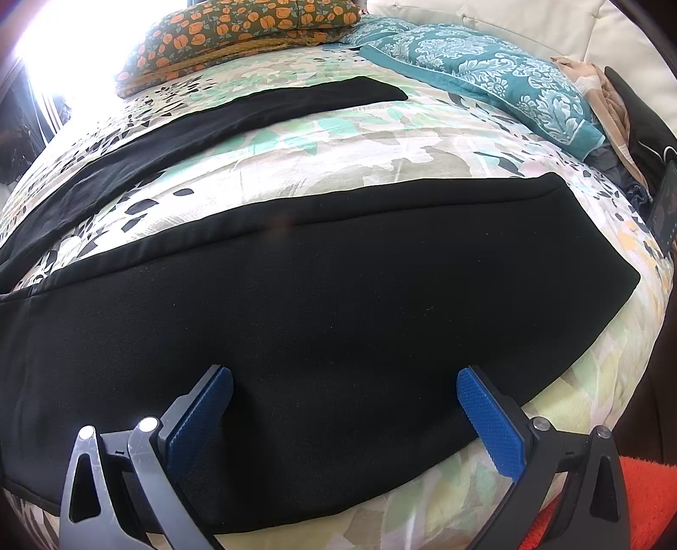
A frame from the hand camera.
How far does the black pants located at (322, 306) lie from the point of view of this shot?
~113 millimetres.
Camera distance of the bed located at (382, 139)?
~217 millimetres.
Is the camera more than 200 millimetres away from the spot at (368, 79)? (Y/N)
Y.
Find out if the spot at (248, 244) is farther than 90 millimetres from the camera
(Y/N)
Y.
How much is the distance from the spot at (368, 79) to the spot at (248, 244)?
~384 millimetres.
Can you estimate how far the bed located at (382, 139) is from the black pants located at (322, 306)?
~179 millimetres.
